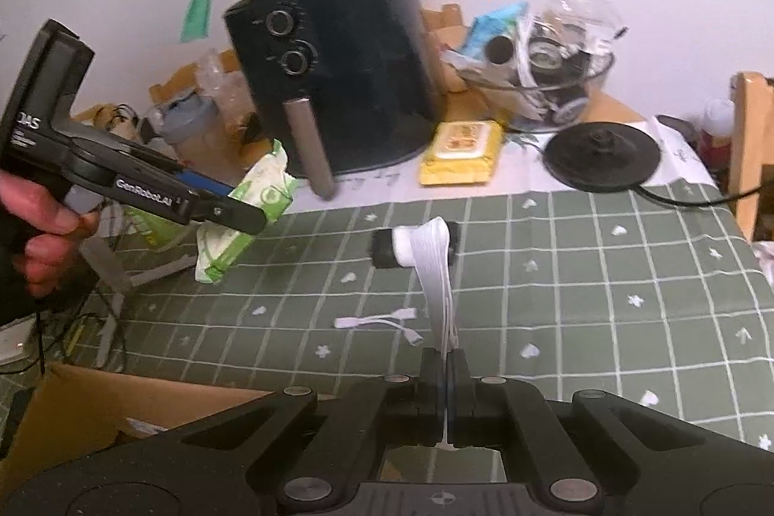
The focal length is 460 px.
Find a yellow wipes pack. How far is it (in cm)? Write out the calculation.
Pixel: (464, 152)
Endpoints: (425, 153), (500, 153)
Size in pixels = 500 - 425 = 75 px
Physical size ≈ 9.4 cm
Distance from the camera = focal length × physical size / size in pixels = 460 × 9.4 / 75 = 57.7 cm
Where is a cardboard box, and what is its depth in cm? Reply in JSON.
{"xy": [116, 412], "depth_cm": 25.6}
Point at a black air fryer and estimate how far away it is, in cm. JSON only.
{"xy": [340, 73], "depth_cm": 52.4}
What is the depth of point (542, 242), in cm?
46.6
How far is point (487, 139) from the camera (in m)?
0.574
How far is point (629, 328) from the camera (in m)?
0.368
